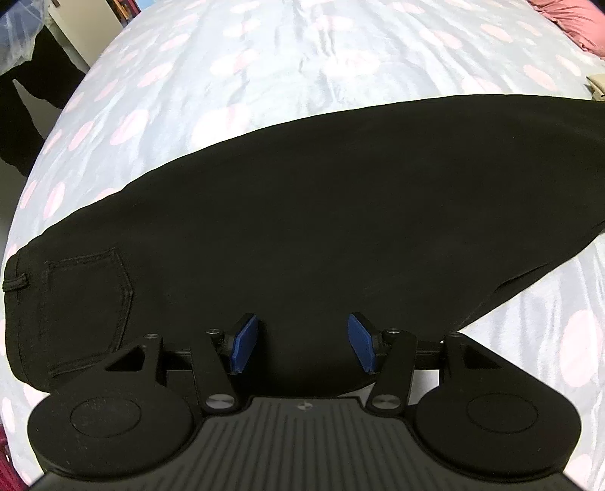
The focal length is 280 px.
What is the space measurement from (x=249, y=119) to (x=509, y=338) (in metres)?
0.313

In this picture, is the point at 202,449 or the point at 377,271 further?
the point at 377,271

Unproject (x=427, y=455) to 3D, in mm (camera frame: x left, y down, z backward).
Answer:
(-24, 40, -43)

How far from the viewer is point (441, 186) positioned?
0.663 ft

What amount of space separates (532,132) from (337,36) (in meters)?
0.288

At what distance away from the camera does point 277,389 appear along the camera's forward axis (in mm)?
160

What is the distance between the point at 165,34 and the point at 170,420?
744 mm

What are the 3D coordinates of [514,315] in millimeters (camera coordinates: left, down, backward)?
(-158, 46, -171)

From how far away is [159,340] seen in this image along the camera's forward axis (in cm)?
9.1

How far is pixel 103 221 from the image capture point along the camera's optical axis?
9.53 inches

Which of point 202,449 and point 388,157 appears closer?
point 202,449

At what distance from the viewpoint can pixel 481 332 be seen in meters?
0.173

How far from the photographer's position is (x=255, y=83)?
29.7cm

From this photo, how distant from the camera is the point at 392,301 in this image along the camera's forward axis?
0.579 ft

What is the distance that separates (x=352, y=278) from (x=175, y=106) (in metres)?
0.318

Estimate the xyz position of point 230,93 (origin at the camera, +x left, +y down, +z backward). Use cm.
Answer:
(9.0, -19.5, -29.9)

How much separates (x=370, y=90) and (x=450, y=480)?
0.321 meters

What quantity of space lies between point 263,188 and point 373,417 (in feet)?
0.639

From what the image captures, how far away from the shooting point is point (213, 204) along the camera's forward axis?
0.226 metres

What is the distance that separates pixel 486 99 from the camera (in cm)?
23.5

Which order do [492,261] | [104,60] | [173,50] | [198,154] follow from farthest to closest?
[104,60] → [173,50] → [198,154] → [492,261]

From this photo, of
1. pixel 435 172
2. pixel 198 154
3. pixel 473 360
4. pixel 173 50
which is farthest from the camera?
pixel 173 50

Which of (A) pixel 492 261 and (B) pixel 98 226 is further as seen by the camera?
(B) pixel 98 226
